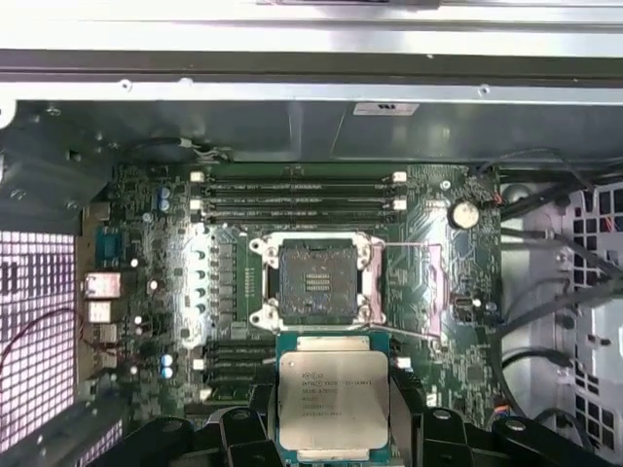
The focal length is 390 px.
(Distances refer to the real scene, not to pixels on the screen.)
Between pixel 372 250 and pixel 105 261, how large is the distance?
200 millimetres

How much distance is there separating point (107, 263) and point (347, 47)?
0.846 feet

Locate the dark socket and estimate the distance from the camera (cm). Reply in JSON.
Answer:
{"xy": [318, 281], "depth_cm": 29.2}

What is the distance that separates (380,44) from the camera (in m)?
0.323

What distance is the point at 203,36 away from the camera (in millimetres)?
317

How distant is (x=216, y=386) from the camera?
0.950 feet

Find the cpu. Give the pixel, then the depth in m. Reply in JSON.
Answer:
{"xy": [334, 396], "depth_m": 0.151}

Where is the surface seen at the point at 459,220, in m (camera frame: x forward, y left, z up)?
(0.294, -0.115, 0.014)

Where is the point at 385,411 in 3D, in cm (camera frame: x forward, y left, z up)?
(15.0, -3.0, -6.7)

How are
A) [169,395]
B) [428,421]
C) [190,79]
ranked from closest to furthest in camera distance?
[428,421]
[190,79]
[169,395]

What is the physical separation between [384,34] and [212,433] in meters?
0.326

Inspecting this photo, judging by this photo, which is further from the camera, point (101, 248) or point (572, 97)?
point (101, 248)

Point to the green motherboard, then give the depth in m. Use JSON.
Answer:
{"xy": [458, 292], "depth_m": 0.299}

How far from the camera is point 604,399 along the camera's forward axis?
0.275 meters

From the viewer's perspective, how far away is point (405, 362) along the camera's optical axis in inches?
11.00

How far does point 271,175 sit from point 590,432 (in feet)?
1.022

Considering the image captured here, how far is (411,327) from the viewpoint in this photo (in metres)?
0.298

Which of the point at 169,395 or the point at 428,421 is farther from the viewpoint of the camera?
the point at 169,395

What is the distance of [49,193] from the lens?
201 millimetres

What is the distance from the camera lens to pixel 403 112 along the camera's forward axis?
192 mm
